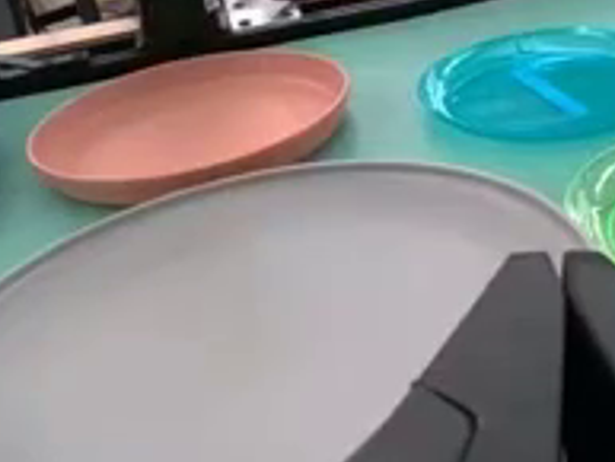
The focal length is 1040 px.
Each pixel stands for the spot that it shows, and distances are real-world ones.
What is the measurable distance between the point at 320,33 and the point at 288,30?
0.022m

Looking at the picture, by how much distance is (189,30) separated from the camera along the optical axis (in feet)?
2.410

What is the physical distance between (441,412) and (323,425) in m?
0.287

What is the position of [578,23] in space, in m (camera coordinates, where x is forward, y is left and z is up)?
(0.663, -0.180, 0.137)

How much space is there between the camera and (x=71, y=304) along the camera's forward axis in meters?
0.453

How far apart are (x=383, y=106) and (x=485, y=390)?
0.531 metres

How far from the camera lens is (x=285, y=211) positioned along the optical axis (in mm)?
482

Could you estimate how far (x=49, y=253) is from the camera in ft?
1.551

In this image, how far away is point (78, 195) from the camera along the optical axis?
0.554 meters

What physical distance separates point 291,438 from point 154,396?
0.210ft

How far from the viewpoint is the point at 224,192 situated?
50.0 cm

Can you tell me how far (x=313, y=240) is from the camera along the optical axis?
45.9 centimetres

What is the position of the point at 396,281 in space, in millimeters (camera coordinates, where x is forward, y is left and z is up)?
(418, -37, -20)

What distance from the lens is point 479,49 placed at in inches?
24.54

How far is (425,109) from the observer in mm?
583

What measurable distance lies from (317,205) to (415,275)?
3.10 inches

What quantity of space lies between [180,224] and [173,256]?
0.020 metres

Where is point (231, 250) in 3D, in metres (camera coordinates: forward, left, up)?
(0.468, 0.032, -0.008)
